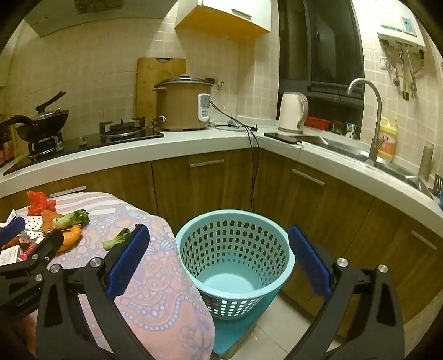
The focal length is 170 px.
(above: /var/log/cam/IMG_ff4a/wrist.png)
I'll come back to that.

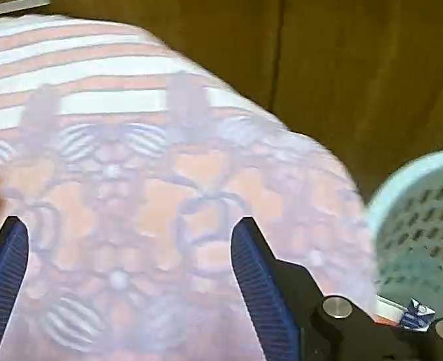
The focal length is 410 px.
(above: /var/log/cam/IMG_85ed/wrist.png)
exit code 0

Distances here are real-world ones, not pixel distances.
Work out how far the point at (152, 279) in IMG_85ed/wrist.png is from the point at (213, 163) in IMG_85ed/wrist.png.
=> 7.7 cm
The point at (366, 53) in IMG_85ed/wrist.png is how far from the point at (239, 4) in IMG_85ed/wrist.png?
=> Around 18.3 cm, point to point.
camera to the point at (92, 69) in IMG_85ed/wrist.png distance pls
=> Its depth is about 27.3 cm.
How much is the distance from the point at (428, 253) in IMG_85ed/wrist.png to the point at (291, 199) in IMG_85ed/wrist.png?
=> Roughly 27.2 cm in a straight line.
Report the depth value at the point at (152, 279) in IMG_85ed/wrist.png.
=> Its depth is about 19.3 cm.
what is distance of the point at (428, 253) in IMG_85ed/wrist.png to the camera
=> The point at (428, 253) in IMG_85ed/wrist.png sits about 40.3 cm away.
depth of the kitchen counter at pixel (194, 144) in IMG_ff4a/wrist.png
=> Approximately 55.8 cm.
